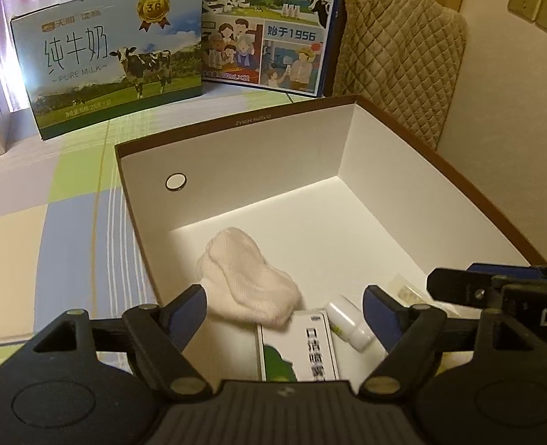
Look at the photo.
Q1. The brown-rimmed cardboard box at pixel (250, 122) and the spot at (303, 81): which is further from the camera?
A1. spot at (303, 81)

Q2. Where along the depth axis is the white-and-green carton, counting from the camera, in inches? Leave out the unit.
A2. 9.0

